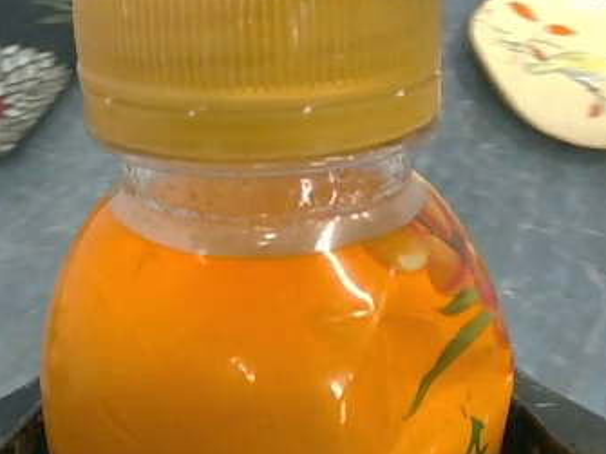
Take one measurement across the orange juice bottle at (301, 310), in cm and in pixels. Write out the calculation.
Actual size ≈ 5.4 cm
Edges: (49, 310), (498, 310)
Apparent size = 498 - 49 = 449 px
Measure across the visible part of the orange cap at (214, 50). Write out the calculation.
Actual size ≈ 3.7 cm
Edges: (78, 55), (440, 42)
Apparent size = √((440 - 78)² + (55 - 42)²) = 362 px
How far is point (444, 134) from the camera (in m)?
0.58
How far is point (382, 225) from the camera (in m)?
0.08
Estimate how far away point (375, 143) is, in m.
0.07
